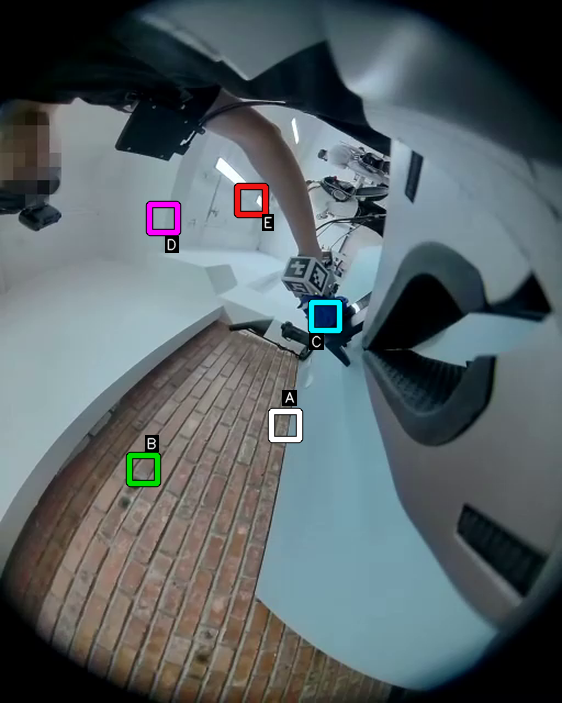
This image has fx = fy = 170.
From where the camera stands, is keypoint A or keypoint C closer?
keypoint C
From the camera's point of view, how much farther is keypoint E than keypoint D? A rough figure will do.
3.20 metres
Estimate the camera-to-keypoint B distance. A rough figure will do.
0.37 metres
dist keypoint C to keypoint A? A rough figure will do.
0.53 metres
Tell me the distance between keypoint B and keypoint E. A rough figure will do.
6.48 metres
